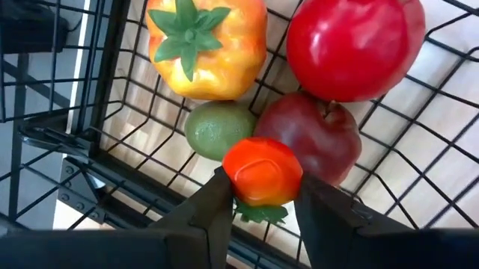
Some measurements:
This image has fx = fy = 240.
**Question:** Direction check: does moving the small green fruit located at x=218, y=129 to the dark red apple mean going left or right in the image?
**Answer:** right

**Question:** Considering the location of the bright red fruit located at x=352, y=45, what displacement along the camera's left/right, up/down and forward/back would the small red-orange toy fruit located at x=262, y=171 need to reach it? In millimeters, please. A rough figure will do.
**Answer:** 45 millimeters right / 56 millimeters up / 25 millimeters forward

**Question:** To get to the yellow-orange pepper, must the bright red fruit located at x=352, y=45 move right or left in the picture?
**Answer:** left

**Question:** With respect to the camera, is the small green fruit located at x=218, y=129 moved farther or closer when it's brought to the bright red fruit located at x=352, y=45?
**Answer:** closer

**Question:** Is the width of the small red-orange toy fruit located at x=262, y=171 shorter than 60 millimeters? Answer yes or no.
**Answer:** yes

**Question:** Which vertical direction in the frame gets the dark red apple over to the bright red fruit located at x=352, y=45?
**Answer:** up

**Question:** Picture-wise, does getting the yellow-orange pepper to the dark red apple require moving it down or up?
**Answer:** down

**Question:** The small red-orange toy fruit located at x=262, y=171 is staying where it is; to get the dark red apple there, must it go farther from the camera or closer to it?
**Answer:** closer

